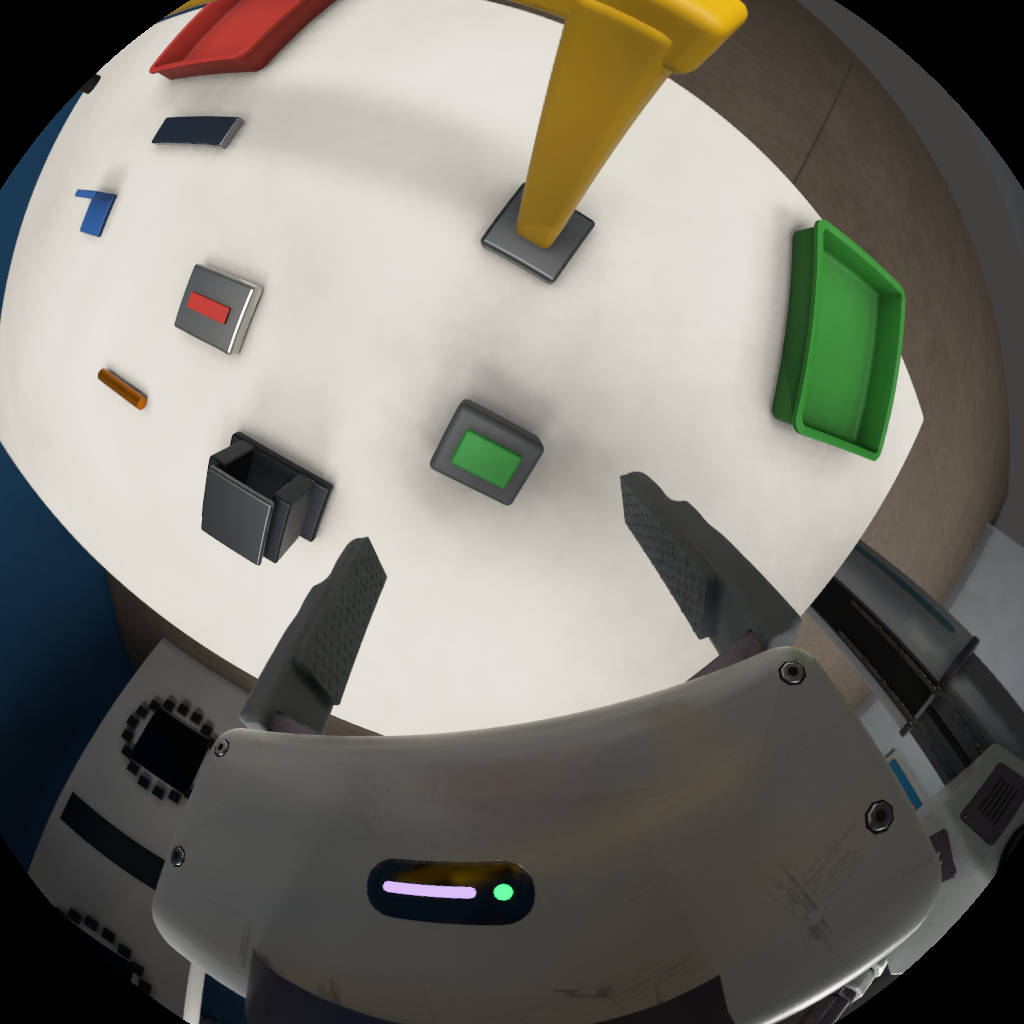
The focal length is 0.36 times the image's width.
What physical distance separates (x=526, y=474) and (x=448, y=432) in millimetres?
50

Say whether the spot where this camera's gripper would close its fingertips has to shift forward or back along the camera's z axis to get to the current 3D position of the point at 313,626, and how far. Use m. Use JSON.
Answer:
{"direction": "back", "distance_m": 0.051}

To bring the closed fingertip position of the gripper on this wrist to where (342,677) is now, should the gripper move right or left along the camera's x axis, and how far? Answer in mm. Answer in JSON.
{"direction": "left", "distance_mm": 47}

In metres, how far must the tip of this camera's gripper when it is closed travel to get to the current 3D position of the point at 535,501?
0.103

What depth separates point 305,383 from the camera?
0.661 feet

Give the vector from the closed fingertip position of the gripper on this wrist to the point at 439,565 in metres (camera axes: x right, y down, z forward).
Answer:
(-0.047, 0.032, 0.118)

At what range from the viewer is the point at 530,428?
224 millimetres

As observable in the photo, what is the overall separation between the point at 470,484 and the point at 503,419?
0.141 feet

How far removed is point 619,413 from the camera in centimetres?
22.2

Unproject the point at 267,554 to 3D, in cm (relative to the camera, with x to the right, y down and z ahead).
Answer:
(-15.9, 2.8, 19.9)

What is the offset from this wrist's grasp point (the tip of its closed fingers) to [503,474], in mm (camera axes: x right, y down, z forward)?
(2, -28, 57)

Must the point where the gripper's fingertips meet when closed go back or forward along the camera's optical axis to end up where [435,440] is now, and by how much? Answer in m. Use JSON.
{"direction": "forward", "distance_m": 0.079}

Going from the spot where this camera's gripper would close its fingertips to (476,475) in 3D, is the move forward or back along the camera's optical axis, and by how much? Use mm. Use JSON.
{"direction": "forward", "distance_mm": 57}

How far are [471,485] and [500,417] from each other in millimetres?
44

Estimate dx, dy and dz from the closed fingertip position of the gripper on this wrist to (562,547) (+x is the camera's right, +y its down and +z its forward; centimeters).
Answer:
(4.3, 1.8, 11.6)

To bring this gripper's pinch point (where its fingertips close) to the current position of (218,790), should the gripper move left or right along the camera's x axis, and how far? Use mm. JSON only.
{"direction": "left", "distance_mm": 42}

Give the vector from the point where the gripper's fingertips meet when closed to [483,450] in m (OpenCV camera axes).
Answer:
(-0.009, -0.041, 0.050)

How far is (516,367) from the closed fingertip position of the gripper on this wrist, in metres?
0.113

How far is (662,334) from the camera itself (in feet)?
0.659

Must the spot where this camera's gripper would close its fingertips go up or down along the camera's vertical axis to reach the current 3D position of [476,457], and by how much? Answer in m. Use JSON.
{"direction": "up", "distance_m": 0.037}
